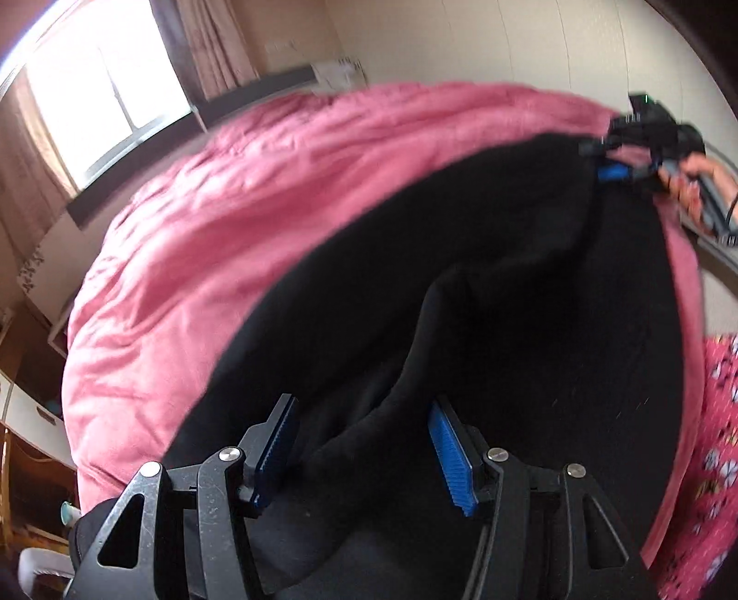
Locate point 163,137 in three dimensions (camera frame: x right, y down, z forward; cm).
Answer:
(-118.4, -109.7, 110.9)

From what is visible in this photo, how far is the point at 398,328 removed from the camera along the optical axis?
0.505ft

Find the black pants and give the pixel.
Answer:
(461, 286)

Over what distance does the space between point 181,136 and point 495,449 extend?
1968 millimetres

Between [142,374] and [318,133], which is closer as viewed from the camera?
[142,374]

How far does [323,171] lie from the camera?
1.194 feet

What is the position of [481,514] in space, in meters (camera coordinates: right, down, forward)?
(0.034, 0.055, 0.061)

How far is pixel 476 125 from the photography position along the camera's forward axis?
0.353 metres

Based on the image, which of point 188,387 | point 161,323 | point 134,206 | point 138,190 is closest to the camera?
point 188,387

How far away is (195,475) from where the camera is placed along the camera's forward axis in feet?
0.218

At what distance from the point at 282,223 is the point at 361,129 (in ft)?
1.033

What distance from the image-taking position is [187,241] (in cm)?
31.2

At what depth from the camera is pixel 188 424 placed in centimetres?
12.9

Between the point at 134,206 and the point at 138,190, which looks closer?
the point at 134,206

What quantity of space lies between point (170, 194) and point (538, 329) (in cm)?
102.5

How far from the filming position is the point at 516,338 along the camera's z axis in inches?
5.80

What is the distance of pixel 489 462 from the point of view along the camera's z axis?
71 millimetres

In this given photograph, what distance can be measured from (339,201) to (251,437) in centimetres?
31.1
